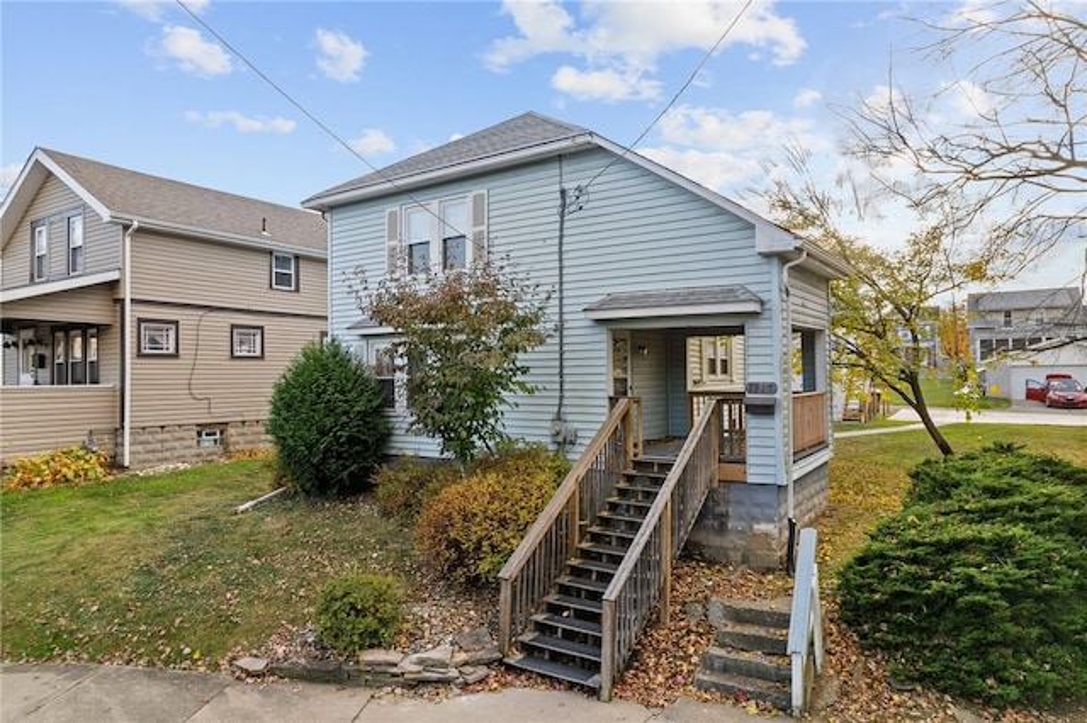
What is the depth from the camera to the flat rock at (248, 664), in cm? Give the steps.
Edges: (232, 662), (268, 668)
True size across the line of sight ≈ 37.9 cm
Size in the image = √((268 - 232)² + (668 - 662)²) = 36 px
Focal length ≈ 600 px
Depth = focal length · true size / size in the image = 600 · 37.9 / 36 = 631.7 cm
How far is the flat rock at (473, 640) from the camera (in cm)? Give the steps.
Edges: (456, 641), (492, 637)
True size across the line of sight ≈ 38.4 cm
Size in the image = √((492 - 456)² + (641 - 637)²) = 36 px
Depth = focal length · true size / size in the image = 600 · 38.4 / 36 = 640.0 cm
